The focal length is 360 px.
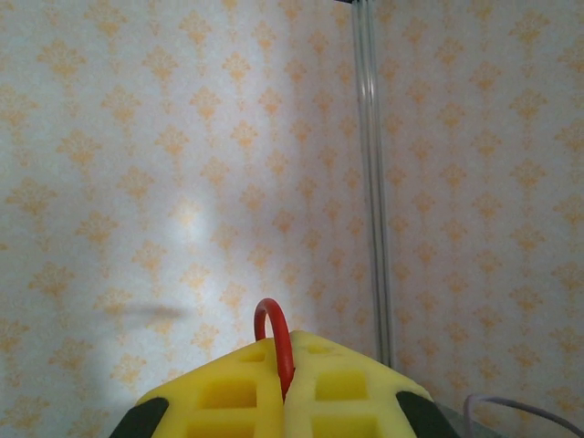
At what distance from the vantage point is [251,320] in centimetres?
74.5

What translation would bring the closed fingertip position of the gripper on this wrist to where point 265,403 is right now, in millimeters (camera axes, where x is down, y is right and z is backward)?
(-3, -5, 33)

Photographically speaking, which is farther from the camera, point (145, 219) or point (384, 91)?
point (384, 91)

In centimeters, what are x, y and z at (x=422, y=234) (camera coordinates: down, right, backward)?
(3.4, 31.8, -84.6)

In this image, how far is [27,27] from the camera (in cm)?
47.9

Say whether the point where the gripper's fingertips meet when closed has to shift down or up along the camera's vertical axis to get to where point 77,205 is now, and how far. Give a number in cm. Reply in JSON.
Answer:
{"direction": "up", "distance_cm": 5.6}

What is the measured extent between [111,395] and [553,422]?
0.838 metres

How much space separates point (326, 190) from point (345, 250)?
0.542ft

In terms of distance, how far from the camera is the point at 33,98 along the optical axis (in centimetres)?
49.0

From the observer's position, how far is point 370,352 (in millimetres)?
986

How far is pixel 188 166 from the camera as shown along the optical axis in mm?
633

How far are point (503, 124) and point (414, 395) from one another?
0.741 meters

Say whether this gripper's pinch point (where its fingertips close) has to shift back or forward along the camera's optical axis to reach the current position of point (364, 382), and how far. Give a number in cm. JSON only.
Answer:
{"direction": "back", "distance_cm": 2.5}

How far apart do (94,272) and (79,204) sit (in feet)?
0.351

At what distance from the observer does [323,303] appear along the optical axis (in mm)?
865

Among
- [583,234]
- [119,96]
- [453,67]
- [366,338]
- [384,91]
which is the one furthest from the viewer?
[366,338]

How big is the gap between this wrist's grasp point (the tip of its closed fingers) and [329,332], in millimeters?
837

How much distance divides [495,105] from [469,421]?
0.655 m

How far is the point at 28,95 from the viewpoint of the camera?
0.487 m

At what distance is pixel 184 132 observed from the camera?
0.623 meters

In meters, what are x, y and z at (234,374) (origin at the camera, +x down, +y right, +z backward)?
(0.031, -0.011, -0.072)

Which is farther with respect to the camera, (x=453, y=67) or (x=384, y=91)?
(x=384, y=91)

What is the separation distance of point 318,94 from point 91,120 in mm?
465

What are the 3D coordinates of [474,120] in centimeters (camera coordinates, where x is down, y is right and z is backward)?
(-19.5, 36.8, -70.2)

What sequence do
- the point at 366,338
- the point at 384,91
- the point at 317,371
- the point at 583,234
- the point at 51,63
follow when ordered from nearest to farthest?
1. the point at 317,371
2. the point at 51,63
3. the point at 583,234
4. the point at 384,91
5. the point at 366,338

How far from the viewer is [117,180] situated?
0.564m

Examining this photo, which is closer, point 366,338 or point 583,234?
point 583,234
